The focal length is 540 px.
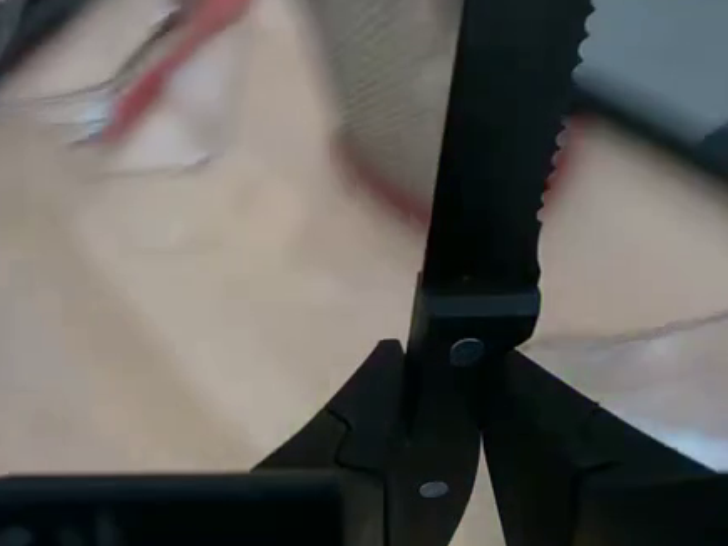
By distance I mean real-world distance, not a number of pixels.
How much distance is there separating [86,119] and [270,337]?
10.85 inches

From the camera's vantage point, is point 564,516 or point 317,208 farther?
point 317,208

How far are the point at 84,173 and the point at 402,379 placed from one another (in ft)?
1.494

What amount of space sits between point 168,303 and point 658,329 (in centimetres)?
31.5

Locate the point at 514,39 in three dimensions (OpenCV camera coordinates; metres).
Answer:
(0.021, -0.032, 0.073)

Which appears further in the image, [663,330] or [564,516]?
[663,330]

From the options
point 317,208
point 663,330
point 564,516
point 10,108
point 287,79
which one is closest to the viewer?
point 564,516

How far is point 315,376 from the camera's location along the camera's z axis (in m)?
0.339

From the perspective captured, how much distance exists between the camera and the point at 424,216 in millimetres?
343

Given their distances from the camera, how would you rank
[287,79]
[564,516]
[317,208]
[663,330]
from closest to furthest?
[564,516] < [663,330] < [317,208] < [287,79]

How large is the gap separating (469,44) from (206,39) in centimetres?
47.3

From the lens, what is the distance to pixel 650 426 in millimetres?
275

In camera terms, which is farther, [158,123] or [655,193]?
[158,123]

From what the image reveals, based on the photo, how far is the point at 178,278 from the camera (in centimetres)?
39.5

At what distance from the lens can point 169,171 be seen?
43.7cm

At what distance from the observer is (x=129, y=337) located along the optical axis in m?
0.386

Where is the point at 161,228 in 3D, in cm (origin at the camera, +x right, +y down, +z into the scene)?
(-15.3, -3.4, 41.7)

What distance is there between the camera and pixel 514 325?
0.280ft

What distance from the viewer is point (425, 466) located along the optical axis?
96 mm

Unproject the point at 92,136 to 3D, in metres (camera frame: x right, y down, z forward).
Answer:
(-0.229, -0.116, 0.467)

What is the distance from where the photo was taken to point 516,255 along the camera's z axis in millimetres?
85

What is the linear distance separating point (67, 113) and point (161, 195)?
0.150 m

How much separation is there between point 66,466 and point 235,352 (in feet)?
0.434
